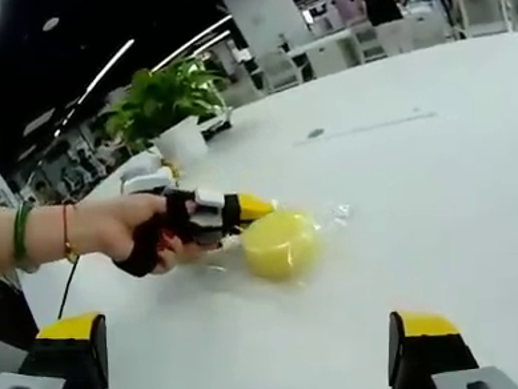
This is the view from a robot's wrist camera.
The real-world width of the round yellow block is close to 0.076 m.
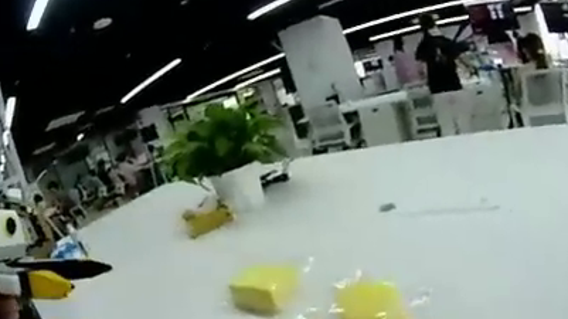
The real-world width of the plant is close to 0.190 m.
